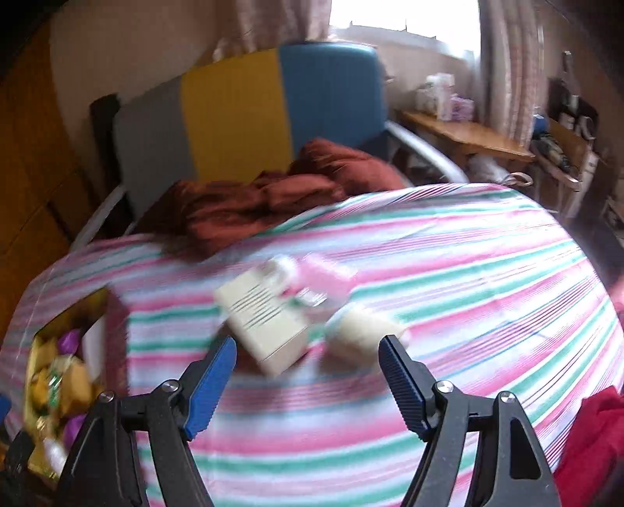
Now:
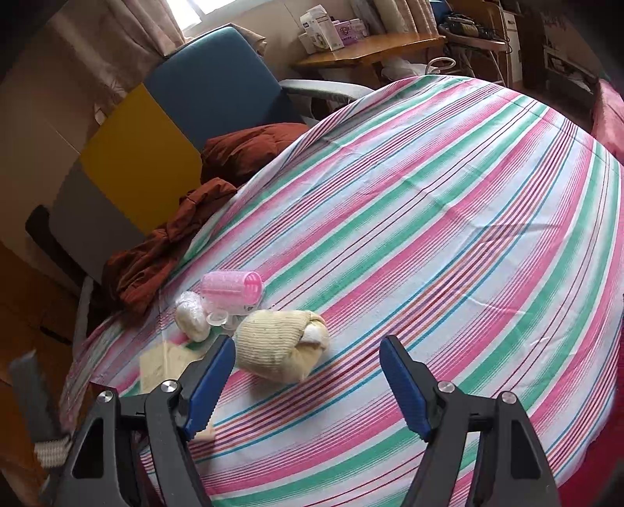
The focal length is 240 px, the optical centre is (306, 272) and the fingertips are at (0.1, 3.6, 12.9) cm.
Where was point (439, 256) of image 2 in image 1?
[480, 326]
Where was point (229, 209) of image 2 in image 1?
[333, 212]
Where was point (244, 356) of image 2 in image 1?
[345, 337]
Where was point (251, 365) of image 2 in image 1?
[346, 346]
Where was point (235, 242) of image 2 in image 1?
[333, 241]
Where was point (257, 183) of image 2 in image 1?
[364, 204]
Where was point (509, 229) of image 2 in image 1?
[525, 329]
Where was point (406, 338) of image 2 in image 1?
[448, 369]
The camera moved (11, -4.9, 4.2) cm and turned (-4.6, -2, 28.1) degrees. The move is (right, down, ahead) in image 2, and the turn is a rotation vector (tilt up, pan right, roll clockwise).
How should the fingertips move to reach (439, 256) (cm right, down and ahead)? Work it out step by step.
In image 1: (480, 326)
Lens distortion: too large to triangulate
Estimated depth ≈ 18.4 cm
Right of the camera ≈ 11.5 cm
Down from the camera ≈ -1.3 cm
From the fingertips = (right, down, depth) - fingertips = (11.5, -1.3, 18.4) - (0.1, 3.6, 12.9) = (11.4, -4.9, 5.5) cm
Between the fingers? no
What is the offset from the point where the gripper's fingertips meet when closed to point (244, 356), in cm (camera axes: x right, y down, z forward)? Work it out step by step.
In image 1: (345, 337)
Lens distortion: small
Without the rotation = (345, 337) rotated by (4.6, 2, -28.1) degrees = (374, 290)
Shift in x = 374 - 244 = 130 px
Pixels from centre = 374 - 306 = 68 px
Depth = (focal length × move right - pixels from centre × move ahead) / shift = (240 × 11 - 68 × 4.2) / 130 = (2640 - 285.6) / 130 = 2354.4 / 130 = 18.1 cm
Right of the camera ≈ -5.0 cm
Down from the camera ≈ 6.8 cm
From the fingertips = (right, down, depth) - fingertips = (-5.0, 6.8, 18.1) - (0.1, 3.6, 12.9) = (-5.1, 3.2, 5.2) cm
Between the fingers? no
